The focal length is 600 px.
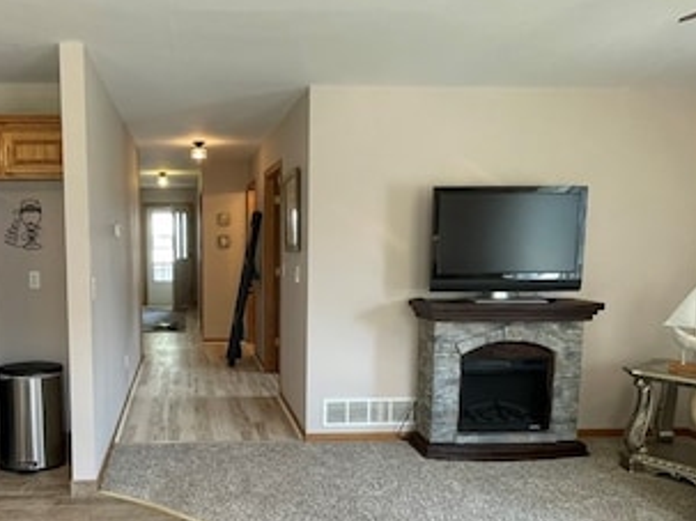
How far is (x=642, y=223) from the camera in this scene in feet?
16.2

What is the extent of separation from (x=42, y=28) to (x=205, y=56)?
3.06 feet

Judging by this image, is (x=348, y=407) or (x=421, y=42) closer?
(x=421, y=42)

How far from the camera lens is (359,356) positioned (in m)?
4.40

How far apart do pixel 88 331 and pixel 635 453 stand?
3.42m

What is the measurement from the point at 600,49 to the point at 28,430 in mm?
3939

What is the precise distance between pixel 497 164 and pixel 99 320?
2943 millimetres

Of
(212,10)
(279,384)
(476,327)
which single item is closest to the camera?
(212,10)

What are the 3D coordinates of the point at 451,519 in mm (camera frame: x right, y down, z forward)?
(490, 1342, 3221)

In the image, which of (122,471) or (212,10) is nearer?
(212,10)

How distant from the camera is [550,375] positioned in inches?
173

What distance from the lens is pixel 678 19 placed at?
335 centimetres

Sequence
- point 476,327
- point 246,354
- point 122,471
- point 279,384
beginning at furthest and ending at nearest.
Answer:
1. point 246,354
2. point 279,384
3. point 476,327
4. point 122,471

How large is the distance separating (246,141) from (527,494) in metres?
4.36

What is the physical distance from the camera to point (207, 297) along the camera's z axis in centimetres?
829

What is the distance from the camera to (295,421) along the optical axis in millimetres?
4630

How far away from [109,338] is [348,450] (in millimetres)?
1825

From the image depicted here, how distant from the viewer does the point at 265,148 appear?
6393 mm

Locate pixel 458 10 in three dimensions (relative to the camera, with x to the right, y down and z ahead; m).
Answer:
(0.45, -1.13, 3.02)

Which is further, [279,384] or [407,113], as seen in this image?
[279,384]

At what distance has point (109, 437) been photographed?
145 inches

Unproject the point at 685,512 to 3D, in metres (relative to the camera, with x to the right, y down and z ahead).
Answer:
(1.69, 1.35, 3.59)

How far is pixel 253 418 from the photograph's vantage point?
15.6 feet
